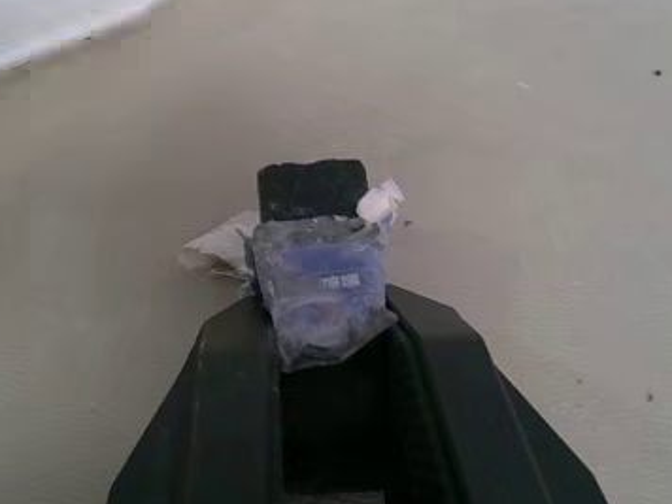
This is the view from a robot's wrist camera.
How far does the camera sit from the wrapped candy at (314, 261)?
Answer:
Approximately 0.088 m.
What distance separates the surface at (546, 289) from the camera?
Answer:
Approximately 0.113 m.
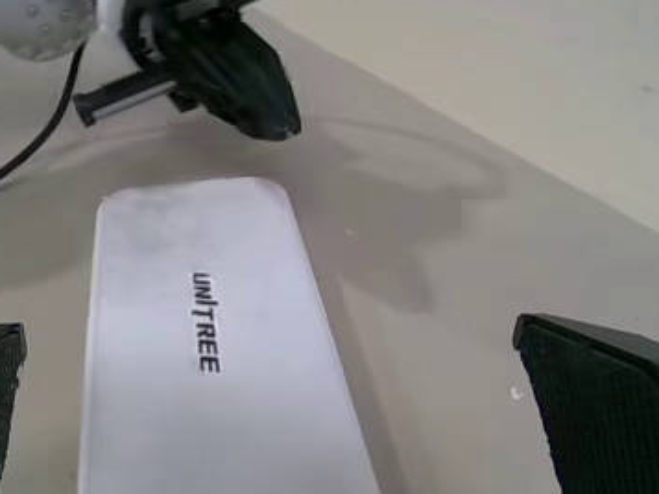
How far does the camera sit from the case at (220, 399)?
Answer:
Approximately 0.225 m.
What distance separates the surface at (338, 480) from the camera?
Answer:
Approximately 0.203 m.
